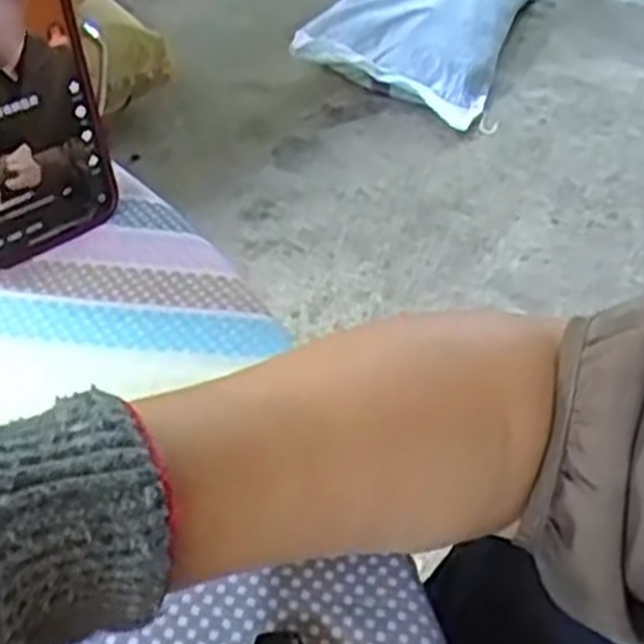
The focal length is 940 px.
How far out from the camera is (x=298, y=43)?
2329 mm

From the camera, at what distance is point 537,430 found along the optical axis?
31.3 centimetres

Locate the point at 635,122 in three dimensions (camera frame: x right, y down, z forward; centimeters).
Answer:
(71.6, -45.6, 216.6)

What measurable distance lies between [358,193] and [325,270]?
0.29m

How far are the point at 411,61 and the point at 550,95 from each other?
379mm

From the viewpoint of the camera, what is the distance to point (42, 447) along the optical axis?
8.28 inches

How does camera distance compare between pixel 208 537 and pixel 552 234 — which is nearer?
pixel 208 537

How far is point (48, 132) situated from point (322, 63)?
1898 millimetres

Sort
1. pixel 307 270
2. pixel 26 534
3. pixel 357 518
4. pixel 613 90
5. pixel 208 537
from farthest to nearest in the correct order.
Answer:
1. pixel 613 90
2. pixel 307 270
3. pixel 357 518
4. pixel 208 537
5. pixel 26 534

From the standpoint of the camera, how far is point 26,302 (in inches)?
15.64

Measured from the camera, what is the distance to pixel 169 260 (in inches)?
16.60

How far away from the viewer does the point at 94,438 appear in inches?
8.56

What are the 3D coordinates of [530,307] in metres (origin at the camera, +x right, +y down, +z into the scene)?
(0.387, -0.027, 1.770)

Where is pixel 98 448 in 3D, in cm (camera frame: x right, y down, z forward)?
(-5.1, 2.9, 21.6)

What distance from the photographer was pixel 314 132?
2043 millimetres

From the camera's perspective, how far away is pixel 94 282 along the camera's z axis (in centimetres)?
40.9

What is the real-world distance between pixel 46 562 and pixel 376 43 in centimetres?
210.4

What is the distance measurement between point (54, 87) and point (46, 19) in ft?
0.10

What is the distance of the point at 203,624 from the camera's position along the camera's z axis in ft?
0.96

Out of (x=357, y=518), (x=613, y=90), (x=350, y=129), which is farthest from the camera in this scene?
(x=613, y=90)

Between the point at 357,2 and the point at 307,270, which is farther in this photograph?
the point at 357,2

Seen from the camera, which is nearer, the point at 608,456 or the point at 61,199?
the point at 608,456

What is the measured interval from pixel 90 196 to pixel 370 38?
1.85 m
